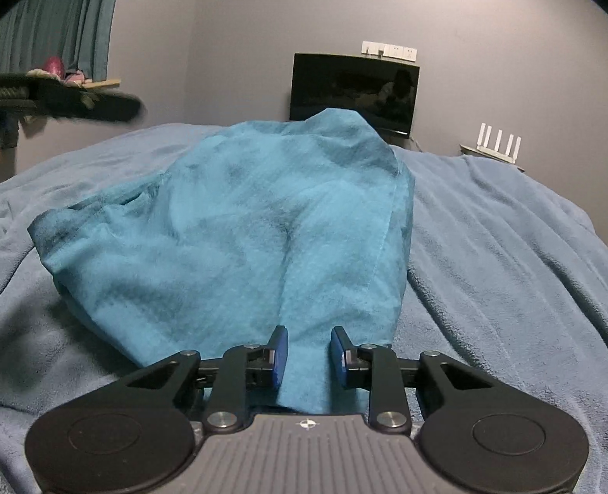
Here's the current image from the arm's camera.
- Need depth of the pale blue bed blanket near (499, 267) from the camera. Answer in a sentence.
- It's about 26.1cm away.
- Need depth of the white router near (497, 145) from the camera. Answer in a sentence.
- It's about 146.9cm away.
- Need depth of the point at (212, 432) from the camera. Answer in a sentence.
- It's about 4.9cm away.
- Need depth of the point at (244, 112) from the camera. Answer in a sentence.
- It's about 197.8cm away.
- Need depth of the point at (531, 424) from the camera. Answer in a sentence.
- It's about 3.8cm away.
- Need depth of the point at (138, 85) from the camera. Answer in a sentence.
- It's about 172.6cm away.
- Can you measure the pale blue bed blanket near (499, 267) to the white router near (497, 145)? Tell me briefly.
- 172.1cm
